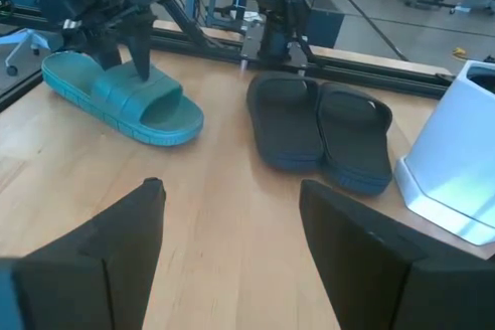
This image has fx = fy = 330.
If you want to line up with the white pot seen at [475, 149], is it a left or a right move? Answer in a sentence.
The answer is right.
How far is the green slide seen at [123, 96] from where the fingertips are (inches)? Round it. Tell me briefly.
12 inches from the fingertips.
What's the remaining forward stroke to the white pot seen at [475, 149] (inches)? Round it. Tell me briefly.
7 inches from the fingertips.
